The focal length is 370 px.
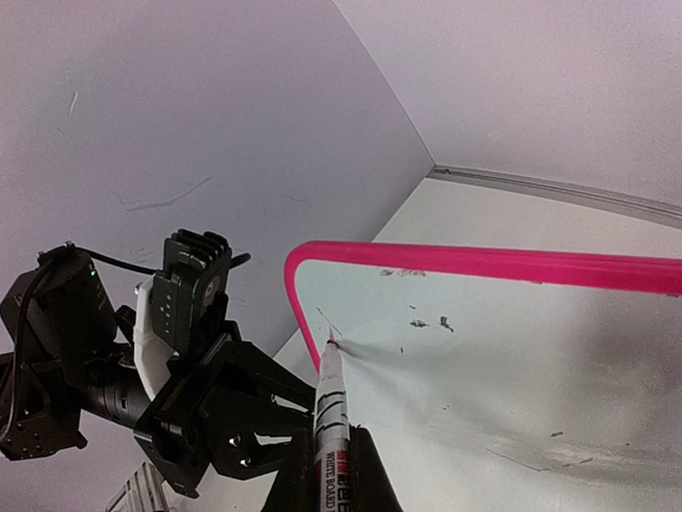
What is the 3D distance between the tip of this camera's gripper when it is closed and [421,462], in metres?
0.072

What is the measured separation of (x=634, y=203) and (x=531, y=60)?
0.720 ft

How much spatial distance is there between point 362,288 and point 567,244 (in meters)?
0.374

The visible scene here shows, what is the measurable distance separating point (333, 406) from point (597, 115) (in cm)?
43.6

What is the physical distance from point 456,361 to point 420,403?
0.108 ft

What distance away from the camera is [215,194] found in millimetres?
470

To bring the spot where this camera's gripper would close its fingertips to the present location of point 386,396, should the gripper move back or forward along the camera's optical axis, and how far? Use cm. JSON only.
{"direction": "forward", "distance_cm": 4.4}

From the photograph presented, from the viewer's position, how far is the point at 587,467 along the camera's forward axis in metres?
0.076

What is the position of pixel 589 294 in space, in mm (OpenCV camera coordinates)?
(53, 8, 63)

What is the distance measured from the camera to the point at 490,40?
36.0 cm

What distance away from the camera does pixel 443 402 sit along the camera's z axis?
11.3 centimetres

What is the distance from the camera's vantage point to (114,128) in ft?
1.238

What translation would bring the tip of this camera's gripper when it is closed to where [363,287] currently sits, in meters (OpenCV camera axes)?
(0.007, -0.041, 0.024)

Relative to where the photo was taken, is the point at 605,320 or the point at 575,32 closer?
the point at 605,320

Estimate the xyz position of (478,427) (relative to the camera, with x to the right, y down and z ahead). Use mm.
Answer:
(47, 55, 104)

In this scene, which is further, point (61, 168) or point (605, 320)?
point (61, 168)

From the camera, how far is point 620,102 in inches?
11.55

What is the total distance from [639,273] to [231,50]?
0.502 m

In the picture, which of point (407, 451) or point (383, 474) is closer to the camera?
point (383, 474)

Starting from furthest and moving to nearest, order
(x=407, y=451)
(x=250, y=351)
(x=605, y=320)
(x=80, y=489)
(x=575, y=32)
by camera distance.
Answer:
(x=80, y=489) > (x=575, y=32) > (x=250, y=351) > (x=407, y=451) > (x=605, y=320)

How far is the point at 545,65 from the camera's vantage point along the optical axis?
1.097 feet

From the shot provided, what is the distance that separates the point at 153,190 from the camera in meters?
0.425

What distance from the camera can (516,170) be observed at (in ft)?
1.667

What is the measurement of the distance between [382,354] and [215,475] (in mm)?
471

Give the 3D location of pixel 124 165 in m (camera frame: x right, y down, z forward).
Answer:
(-0.260, -0.112, 0.397)

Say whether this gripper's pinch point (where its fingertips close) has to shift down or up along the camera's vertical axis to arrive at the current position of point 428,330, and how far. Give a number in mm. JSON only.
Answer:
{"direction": "up", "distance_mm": 30}

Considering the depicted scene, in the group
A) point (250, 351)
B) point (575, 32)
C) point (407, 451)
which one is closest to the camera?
point (407, 451)
